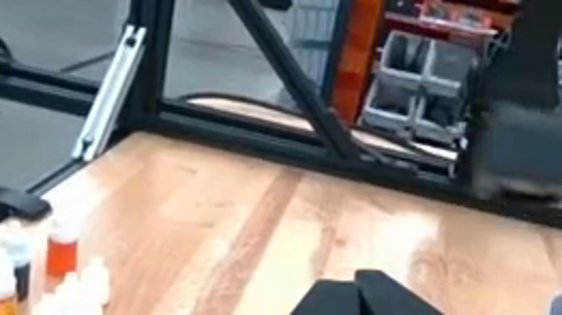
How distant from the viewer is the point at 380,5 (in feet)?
7.643

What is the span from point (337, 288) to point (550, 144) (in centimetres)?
13.1

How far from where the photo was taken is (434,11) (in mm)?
2196

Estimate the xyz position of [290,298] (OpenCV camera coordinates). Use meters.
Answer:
(0.007, 0.096, 0.470)

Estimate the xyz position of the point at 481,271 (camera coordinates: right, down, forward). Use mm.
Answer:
(163, 92, 560)

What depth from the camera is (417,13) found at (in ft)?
7.332

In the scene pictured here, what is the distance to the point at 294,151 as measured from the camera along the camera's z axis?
2.333ft

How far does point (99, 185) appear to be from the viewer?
23.29 inches

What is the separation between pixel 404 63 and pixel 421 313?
7.316 feet

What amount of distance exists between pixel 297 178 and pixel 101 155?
188mm

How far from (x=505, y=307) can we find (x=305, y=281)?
0.151m

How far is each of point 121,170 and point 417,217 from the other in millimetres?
274

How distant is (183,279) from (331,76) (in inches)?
84.12

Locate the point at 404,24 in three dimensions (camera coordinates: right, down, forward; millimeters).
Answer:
(401, -429, 2262)

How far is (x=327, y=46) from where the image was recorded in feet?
8.395

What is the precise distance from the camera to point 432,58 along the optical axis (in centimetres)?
219.6

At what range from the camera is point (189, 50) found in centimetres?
370.6

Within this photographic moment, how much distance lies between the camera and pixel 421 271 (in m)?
0.542
